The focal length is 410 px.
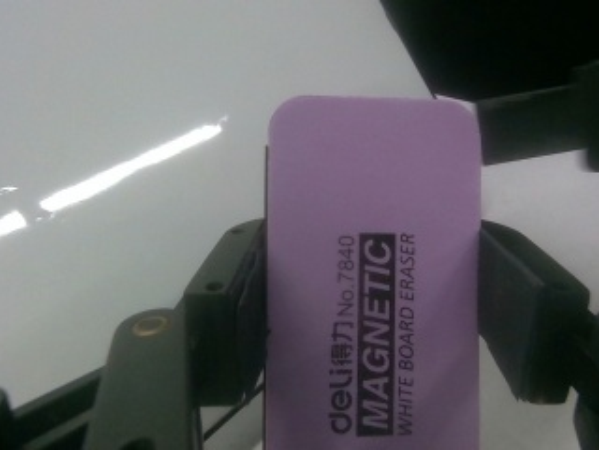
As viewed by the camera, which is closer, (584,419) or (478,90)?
(584,419)

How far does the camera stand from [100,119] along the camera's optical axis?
186 mm

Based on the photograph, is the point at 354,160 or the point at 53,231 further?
the point at 53,231

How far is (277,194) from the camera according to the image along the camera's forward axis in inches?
3.30

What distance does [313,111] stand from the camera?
83 millimetres

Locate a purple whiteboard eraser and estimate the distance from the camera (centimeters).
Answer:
[373,272], 8.1 centimeters

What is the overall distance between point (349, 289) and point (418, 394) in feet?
0.08

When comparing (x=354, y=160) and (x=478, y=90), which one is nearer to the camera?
(x=354, y=160)

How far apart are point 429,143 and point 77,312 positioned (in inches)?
5.91

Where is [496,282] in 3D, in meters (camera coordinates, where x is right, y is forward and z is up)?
(0.038, 0.074, -0.011)

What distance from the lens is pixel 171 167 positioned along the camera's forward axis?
195 millimetres

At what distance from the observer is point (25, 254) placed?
0.16 meters

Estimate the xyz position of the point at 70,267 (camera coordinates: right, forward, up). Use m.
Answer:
(-0.091, 0.168, -0.017)

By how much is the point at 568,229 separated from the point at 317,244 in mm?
286

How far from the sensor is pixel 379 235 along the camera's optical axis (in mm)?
81

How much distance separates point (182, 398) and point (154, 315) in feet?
0.07

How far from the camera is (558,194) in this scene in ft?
1.07

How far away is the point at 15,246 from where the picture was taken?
162 millimetres
